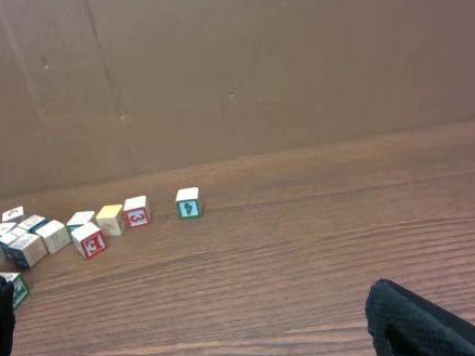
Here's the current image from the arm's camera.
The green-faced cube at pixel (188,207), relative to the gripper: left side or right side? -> left
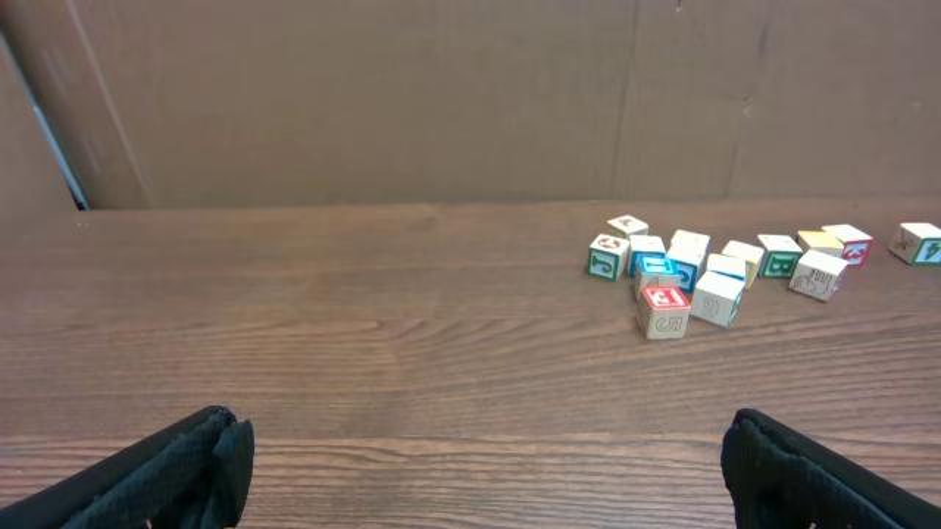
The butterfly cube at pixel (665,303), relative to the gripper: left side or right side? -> right
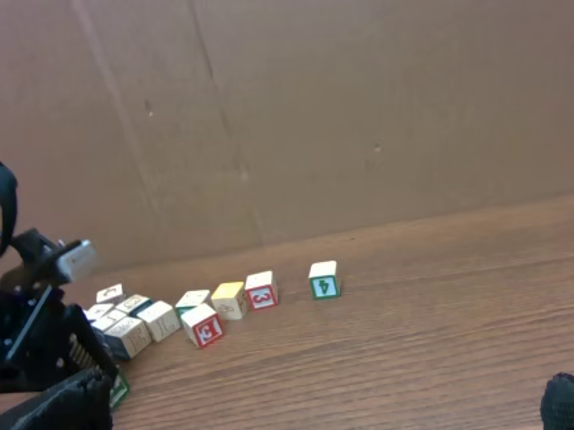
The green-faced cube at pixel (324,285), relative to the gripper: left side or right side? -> left
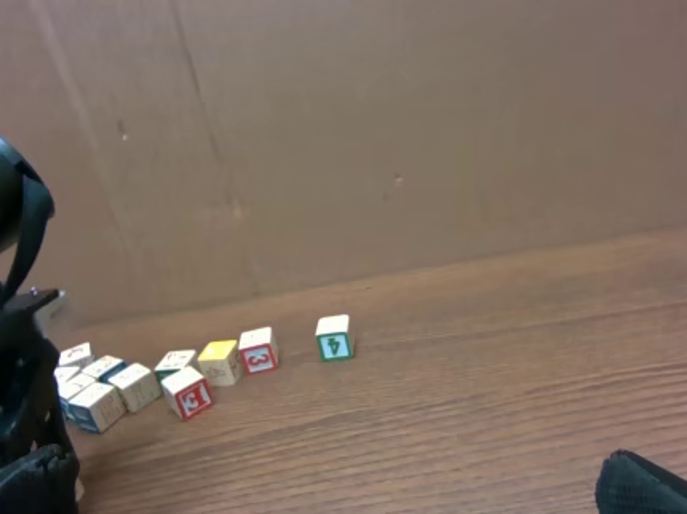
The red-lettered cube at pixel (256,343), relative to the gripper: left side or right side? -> left
